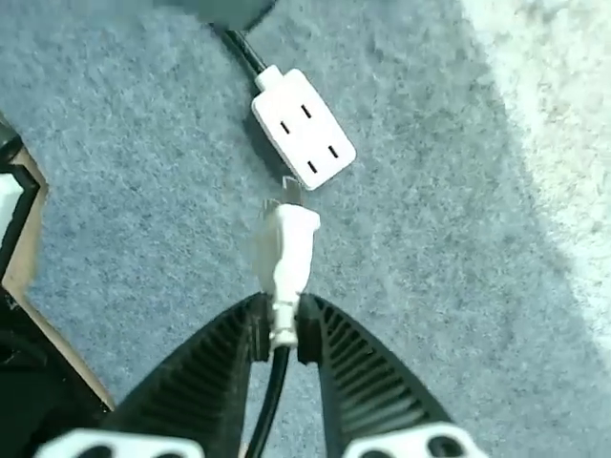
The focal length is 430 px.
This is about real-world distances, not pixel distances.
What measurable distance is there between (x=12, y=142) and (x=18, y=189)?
2.3 centimetres

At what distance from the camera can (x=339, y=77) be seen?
208 millimetres

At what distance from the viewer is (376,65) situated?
0.21m

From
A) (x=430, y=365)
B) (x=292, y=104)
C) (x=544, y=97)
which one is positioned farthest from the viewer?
(x=430, y=365)

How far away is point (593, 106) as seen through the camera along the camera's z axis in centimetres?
21.9

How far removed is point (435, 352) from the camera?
0.817 feet

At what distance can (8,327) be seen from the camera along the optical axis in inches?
8.83

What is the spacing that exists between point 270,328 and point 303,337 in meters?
0.01

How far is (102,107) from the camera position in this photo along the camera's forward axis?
20.5cm

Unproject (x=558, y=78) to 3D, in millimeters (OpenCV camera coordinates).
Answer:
(121, -75, 214)

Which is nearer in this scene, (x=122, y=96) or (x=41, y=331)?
(x=122, y=96)

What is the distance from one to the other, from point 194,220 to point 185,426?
153 mm

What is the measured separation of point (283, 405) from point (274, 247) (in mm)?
149

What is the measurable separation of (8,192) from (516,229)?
10.06 inches

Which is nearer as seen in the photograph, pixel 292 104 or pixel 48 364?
pixel 292 104

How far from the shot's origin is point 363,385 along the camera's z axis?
3.62 inches

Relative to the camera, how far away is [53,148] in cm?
20.6

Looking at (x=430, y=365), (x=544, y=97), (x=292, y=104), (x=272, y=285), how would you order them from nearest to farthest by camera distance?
1. (x=272, y=285)
2. (x=292, y=104)
3. (x=544, y=97)
4. (x=430, y=365)

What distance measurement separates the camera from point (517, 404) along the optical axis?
0.858 ft

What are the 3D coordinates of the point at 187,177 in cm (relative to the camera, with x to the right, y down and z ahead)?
(-6.4, -2.6, 21.5)

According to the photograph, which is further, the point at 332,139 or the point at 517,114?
the point at 517,114

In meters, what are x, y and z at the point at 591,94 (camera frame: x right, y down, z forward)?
(0.139, -0.068, 0.217)
